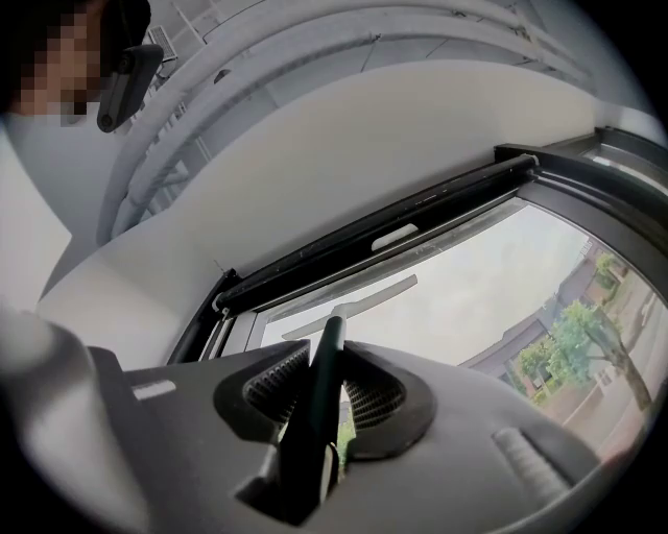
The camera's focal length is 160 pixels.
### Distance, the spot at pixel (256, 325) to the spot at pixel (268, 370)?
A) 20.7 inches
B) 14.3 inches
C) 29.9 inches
B)

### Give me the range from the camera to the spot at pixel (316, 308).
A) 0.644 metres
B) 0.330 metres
B)

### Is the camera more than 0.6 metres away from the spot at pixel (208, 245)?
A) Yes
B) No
B)

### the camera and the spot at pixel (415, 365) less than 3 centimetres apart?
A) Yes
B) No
B)

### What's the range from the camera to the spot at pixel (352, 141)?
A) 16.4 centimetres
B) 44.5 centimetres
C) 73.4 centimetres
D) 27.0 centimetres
D)

